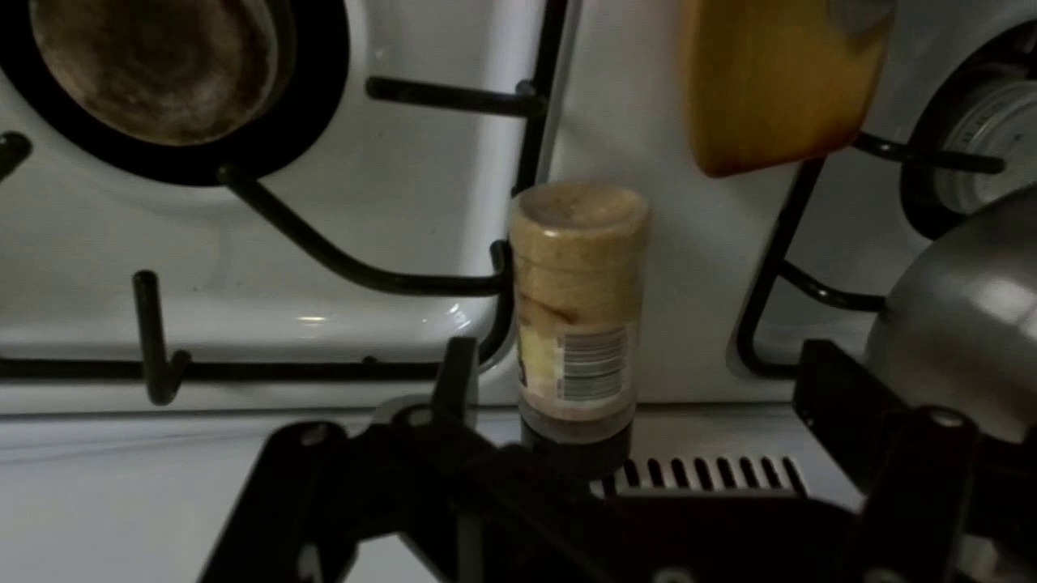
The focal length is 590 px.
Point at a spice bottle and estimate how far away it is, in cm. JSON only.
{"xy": [579, 299], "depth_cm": 17.9}
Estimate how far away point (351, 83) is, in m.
0.198
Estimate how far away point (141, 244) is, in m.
0.209
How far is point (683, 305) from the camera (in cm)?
24.7
